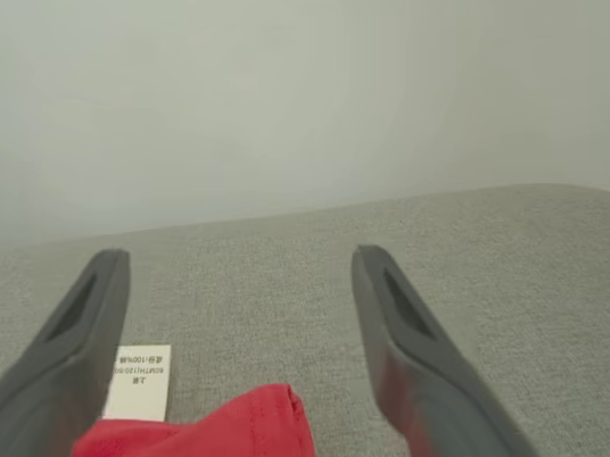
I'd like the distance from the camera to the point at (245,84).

0.486 m

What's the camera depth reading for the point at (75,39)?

0.445 m

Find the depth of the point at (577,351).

0.259 m

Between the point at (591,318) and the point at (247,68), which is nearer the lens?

the point at (591,318)

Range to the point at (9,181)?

0.490 m

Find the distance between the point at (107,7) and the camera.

0.439 m

